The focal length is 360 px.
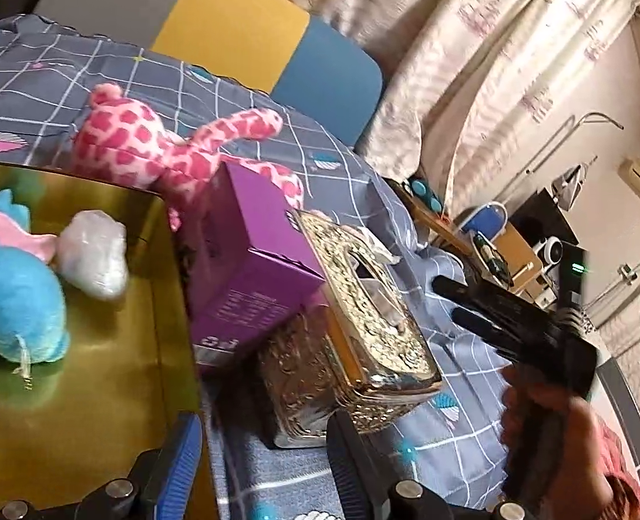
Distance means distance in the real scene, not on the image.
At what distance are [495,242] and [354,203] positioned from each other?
1.934 meters

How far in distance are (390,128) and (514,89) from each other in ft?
2.249

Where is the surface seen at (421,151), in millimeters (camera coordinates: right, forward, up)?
(427, 1412, 458)

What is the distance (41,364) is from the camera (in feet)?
0.543

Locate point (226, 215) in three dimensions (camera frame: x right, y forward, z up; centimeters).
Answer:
(-5.5, 21.1, 2.8)

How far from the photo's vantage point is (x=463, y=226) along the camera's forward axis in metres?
2.161

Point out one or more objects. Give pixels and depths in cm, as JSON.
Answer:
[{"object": "gold tissue box", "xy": [365, 324], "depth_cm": 22.4}, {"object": "gold tray", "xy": [83, 429], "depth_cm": 15.7}, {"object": "grey plush", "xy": [95, 256], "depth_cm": 19.3}, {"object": "blue plush", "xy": [10, 306], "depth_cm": 12.5}, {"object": "pink spotted plush", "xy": [147, 147], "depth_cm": 27.2}, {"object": "purple box", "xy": [254, 260], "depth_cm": 18.4}]

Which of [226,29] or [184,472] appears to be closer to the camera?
[184,472]

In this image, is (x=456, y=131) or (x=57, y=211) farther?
(x=456, y=131)

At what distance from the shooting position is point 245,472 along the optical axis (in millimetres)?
201

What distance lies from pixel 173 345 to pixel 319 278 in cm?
10.0

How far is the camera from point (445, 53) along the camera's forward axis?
1161 mm

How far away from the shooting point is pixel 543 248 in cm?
231.2

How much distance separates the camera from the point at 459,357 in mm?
608

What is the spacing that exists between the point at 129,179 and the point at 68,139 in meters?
0.158

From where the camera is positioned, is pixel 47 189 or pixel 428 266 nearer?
pixel 47 189

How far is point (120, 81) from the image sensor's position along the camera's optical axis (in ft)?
1.820

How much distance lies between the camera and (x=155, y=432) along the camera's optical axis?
186 millimetres
